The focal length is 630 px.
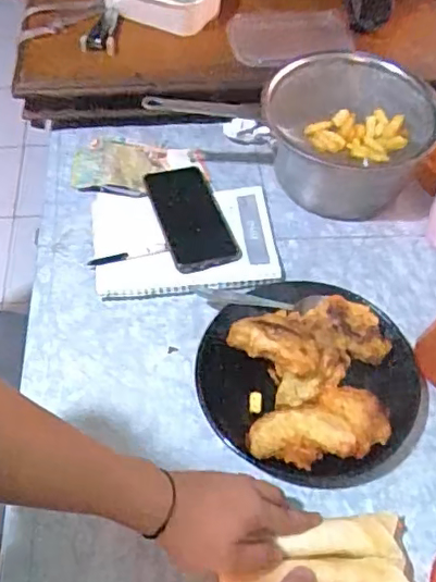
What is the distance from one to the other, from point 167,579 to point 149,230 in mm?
383

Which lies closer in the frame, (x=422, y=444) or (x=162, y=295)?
(x=422, y=444)

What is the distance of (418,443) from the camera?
0.61 m

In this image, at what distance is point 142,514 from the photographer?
0.44 metres

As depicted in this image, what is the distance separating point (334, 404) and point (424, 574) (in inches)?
6.38

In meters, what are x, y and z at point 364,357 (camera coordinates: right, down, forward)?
(0.148, 0.067, 0.633)

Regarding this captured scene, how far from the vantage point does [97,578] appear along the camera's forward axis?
54.3 cm

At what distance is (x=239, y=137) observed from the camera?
0.84 m

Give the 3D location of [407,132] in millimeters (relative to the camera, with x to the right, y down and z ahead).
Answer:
(223, -187, 739)

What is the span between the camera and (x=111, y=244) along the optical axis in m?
0.73

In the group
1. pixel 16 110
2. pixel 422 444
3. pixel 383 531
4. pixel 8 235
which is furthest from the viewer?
pixel 16 110

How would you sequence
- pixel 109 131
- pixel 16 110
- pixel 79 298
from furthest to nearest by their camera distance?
pixel 16 110 > pixel 109 131 > pixel 79 298

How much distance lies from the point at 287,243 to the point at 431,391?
9.36 inches

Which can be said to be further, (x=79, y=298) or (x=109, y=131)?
(x=109, y=131)

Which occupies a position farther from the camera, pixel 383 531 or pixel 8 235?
pixel 8 235

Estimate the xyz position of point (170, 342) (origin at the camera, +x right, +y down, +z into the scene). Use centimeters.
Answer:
(-5.2, 5.5, 67.4)

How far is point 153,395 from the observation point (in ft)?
2.08

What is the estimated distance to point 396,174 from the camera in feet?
2.38

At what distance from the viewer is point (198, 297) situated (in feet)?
2.30

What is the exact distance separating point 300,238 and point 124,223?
0.21m

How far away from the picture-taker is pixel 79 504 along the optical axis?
1.430 ft

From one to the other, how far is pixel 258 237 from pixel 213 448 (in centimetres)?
26.7

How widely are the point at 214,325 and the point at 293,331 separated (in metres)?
0.09
